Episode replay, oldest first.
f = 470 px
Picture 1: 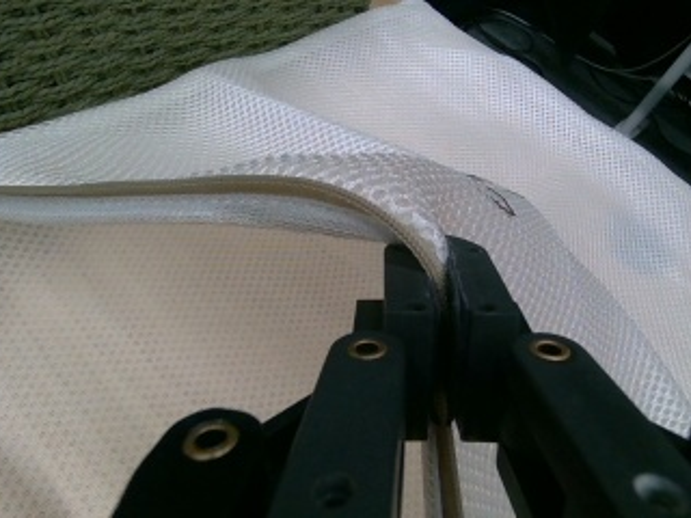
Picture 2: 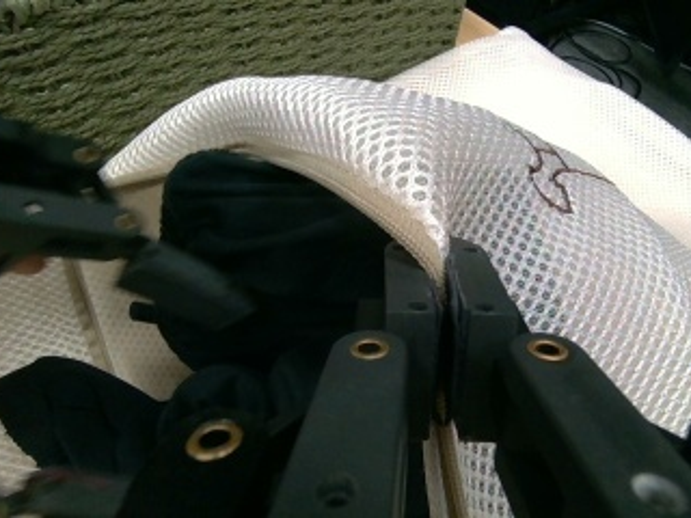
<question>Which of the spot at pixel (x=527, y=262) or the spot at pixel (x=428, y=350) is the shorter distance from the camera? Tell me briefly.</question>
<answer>The spot at pixel (x=428, y=350) is the nearer one.</answer>
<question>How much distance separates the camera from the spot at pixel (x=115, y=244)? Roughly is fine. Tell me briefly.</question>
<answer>It's roughly 13 centimetres from the lens.</answer>
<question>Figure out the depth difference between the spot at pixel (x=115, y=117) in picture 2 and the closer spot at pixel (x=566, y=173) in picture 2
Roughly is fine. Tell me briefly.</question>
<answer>Roughly 9 centimetres farther from the camera.</answer>
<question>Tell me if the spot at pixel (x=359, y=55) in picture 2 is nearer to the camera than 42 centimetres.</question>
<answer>Yes</answer>
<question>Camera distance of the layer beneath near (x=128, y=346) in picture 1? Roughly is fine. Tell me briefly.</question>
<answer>22 centimetres, roughly.</answer>
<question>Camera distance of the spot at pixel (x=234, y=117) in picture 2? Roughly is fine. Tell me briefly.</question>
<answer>Approximately 14 centimetres.</answer>
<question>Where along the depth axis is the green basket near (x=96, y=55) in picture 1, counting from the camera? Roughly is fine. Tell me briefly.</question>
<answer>I'd estimate 25 centimetres.</answer>
